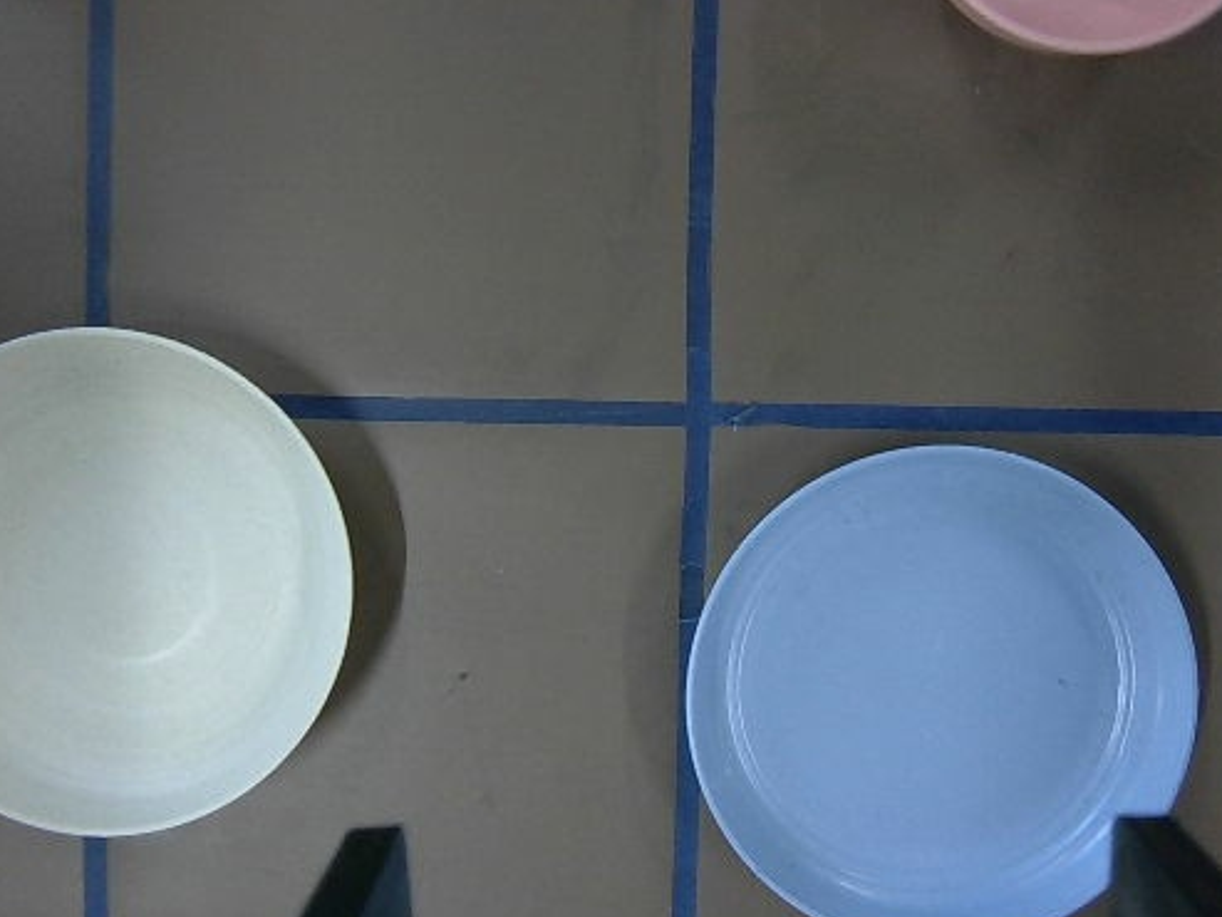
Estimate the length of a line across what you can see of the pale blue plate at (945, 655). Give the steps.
Actual size ≈ 20.2 cm
Edge pixels: (781, 892), (1097, 498)
Size in pixels = √((1097 − 781)² + (892 − 498)²) = 505 px
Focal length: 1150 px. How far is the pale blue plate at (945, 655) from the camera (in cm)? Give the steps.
Distance from the camera = focal length × actual size / size in pixels = 1150 × 20.2 / 505 = 46.0 cm
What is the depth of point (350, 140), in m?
0.470
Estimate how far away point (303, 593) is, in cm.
46.8
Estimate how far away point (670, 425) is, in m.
0.474
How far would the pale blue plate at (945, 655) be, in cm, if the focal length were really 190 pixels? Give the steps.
Distance from the camera = focal length × actual size / size in pixels = 190 × 20.2 / 505 = 7.6 cm
